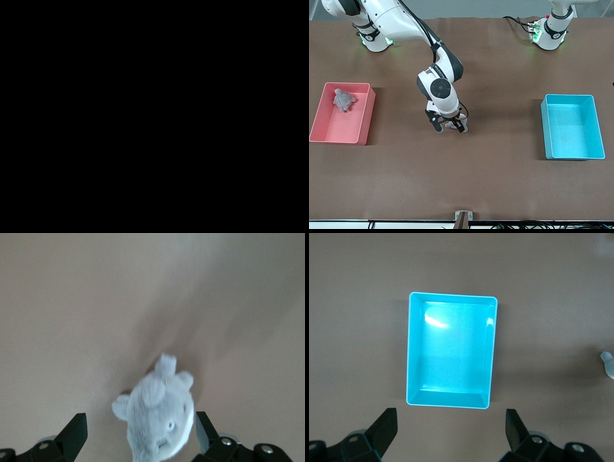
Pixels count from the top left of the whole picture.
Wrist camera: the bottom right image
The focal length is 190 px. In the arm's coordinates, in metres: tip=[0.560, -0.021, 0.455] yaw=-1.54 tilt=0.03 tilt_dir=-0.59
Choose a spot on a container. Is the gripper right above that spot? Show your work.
Container: pixel (452, 295)
Spot straight below the gripper: (458, 359)
Error right in the picture ≈ -0.009 m
Error up in the picture ≈ 0.185 m
Picture right, in the arm's axes = (cos(yaw), sin(yaw)) = (cos(-1.54), sin(-1.54)) = (0.031, -1.000)
Picture up, in the arm's axes = (-sin(yaw), cos(yaw)) = (1.000, 0.031)
Move = error right × picture right + error up × picture up = -0.009 × (0.031, -1.000) + 0.185 × (1.000, 0.031) = (0.185, 0.015) m
Target = tip + move = (0.560, -0.021) + (0.185, 0.015) = (0.745, -0.006) m
Length of the move = √(0.185² + 0.015²) = 0.186 m
Lined up (within 0.02 m)? 0.186 ≥ 0.02, so no
